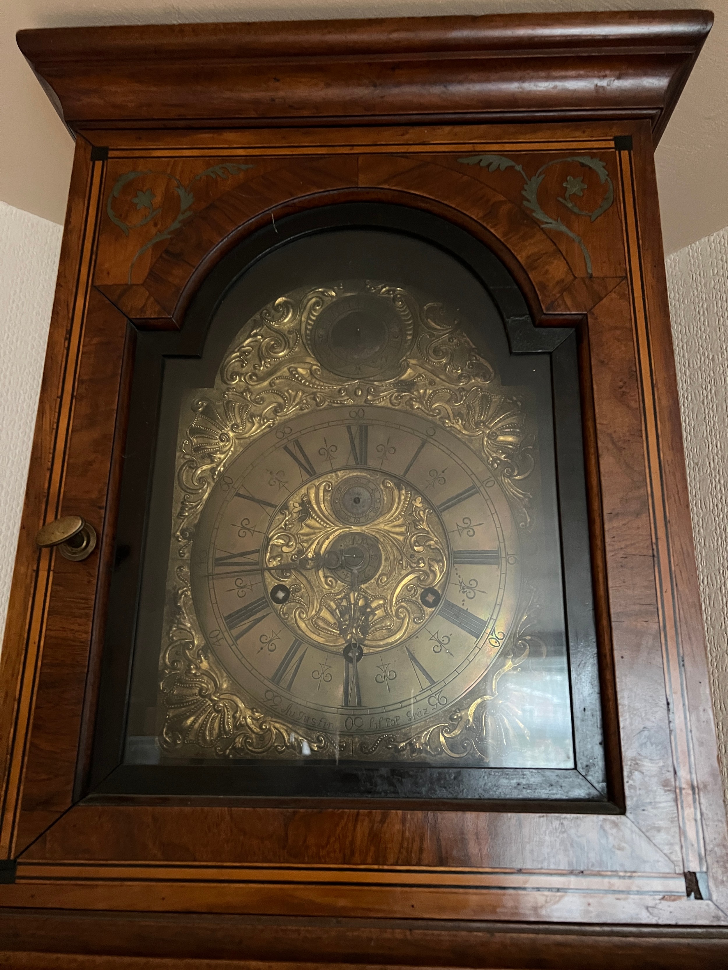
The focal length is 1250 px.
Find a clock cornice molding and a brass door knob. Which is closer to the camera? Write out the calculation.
Clock cornice molding: pixel (372, 68), depth ~ 108.2 cm
Brass door knob: pixel (69, 536), depth ~ 94.9 cm
Depths: 94.9 < 108.2
Answer: brass door knob
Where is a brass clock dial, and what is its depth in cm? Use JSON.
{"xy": [353, 530], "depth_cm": 101.7}
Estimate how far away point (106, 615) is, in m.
0.992
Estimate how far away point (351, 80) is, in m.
1.088
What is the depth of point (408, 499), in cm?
102.2
